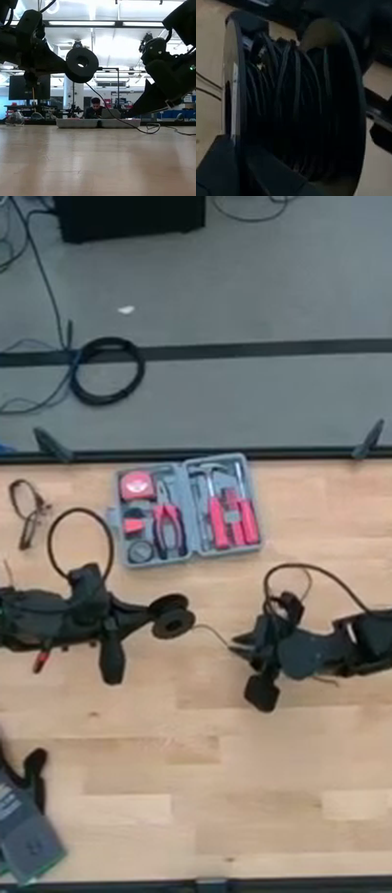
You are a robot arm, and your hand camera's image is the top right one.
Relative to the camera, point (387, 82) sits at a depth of 564 millimetres.
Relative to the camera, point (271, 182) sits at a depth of 75 millimetres.
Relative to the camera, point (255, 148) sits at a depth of 96 millimetres.
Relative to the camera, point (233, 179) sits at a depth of 74 millimetres.
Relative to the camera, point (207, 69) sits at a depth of 392 millimetres.
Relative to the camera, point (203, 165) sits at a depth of 81 millimetres.
